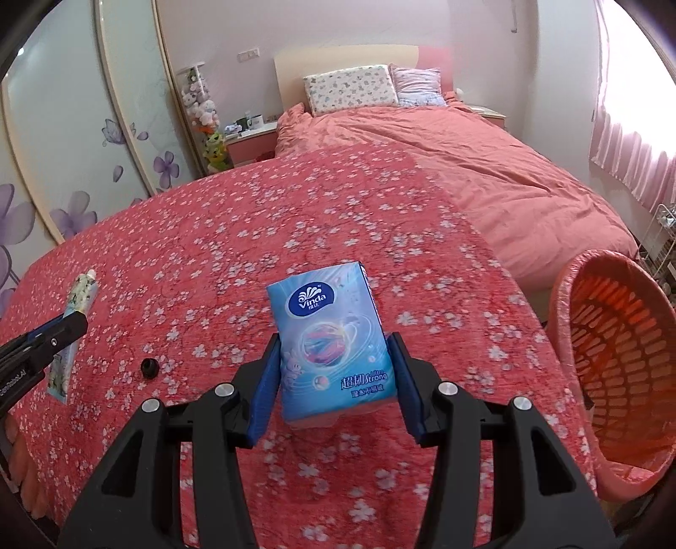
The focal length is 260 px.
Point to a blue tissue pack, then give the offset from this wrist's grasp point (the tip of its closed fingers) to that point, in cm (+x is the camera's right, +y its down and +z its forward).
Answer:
(333,338), offset (-0.3, -1.0, -2.4)

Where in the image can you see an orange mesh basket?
(617, 351)

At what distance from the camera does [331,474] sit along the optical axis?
0.102 metres

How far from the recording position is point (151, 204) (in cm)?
36.0

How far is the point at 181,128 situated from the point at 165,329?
88.78 inches

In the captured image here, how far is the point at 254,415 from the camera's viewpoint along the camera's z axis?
70 mm

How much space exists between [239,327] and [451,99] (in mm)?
2336

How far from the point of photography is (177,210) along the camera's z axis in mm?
316

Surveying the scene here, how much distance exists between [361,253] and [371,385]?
5.08 inches

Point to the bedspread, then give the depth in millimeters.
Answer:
[211, 237], 254 millimeters

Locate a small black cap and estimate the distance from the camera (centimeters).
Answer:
[149, 368], 14.4 centimeters

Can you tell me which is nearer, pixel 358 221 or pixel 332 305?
pixel 332 305

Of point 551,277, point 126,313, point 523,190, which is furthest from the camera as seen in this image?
point 523,190

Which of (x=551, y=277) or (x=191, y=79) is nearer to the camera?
(x=551, y=277)

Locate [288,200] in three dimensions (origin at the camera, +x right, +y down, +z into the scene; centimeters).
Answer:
(-5.7, -8.5, 28.3)

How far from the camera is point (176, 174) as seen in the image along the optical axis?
5.254 ft

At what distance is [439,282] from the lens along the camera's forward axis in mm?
179

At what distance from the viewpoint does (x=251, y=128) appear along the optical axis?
1722 mm

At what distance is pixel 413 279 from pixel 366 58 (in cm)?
214.6

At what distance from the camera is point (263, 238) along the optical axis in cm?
23.9

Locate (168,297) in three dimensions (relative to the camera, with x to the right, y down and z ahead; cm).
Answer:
(-15.4, 2.0, 19.9)
